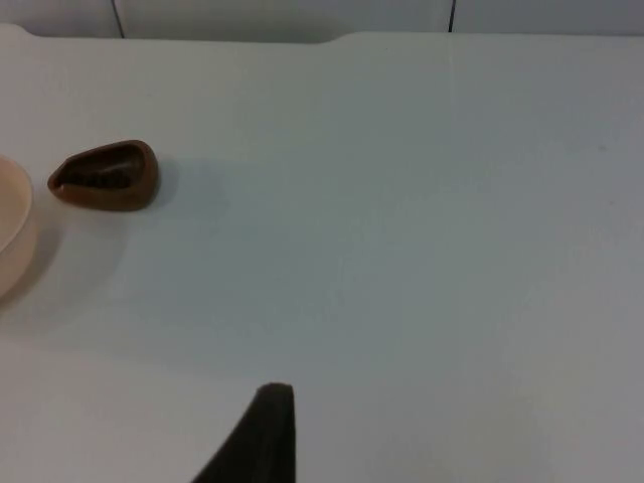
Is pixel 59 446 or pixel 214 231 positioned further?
pixel 214 231

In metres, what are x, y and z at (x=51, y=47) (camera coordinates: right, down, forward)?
(-0.316, -0.249, 0.728)

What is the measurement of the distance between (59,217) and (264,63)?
0.292 m

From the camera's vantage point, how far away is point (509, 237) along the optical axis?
1.695 ft

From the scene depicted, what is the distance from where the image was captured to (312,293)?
484mm

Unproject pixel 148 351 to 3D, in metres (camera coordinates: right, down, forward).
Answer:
(-0.127, 0.068, 0.452)

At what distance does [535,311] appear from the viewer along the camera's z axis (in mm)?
467

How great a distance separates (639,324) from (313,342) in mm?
241

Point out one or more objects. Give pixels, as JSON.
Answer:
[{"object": "cup", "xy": [12, 223]}]

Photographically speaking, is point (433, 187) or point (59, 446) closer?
point (59, 446)

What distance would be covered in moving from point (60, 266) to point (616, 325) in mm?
437

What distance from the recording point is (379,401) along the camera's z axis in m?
0.421

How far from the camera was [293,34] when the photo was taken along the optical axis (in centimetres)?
74.8

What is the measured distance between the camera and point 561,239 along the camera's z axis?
1.685ft

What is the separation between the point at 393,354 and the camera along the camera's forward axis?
445 millimetres

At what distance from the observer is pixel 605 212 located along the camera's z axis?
533mm

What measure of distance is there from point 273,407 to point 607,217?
1.630 feet

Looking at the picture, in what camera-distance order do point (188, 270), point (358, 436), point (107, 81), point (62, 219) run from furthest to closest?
point (107, 81)
point (62, 219)
point (188, 270)
point (358, 436)
